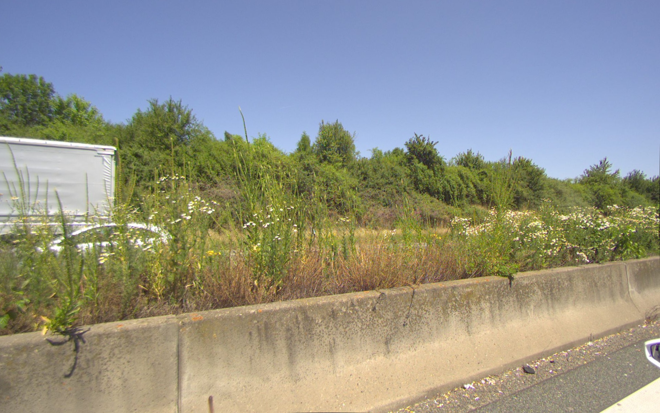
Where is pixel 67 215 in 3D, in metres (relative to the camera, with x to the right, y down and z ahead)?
(-2.22, 0.05, 2.83)

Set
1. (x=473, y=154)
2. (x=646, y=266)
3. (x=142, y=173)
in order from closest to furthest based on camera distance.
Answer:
(x=142, y=173)
(x=646, y=266)
(x=473, y=154)

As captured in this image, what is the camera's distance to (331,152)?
108 ft

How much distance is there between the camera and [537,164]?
48214 mm

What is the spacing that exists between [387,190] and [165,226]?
3074 centimetres

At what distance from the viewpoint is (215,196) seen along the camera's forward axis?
24381 mm

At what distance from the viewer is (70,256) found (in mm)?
2745

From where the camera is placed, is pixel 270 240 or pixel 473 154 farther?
pixel 473 154

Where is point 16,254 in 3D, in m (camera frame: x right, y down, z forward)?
(-2.14, 0.30, 2.29)

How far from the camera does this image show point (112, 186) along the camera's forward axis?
7.91ft

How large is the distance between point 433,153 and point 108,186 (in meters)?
37.9

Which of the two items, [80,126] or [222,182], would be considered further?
[80,126]

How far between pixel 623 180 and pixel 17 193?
78.5 metres

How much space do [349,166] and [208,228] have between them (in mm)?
26236

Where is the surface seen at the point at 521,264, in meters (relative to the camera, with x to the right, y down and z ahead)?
(2.28, 0.64, 4.08)

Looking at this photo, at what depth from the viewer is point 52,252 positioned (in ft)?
9.18

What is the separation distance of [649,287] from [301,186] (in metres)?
23.9

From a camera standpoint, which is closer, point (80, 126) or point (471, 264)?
point (471, 264)

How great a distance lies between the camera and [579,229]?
5410mm

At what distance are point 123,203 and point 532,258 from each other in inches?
201

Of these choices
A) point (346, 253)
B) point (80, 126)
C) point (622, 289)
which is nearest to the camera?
point (346, 253)

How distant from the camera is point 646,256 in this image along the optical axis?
5464mm

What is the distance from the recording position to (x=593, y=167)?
204 feet
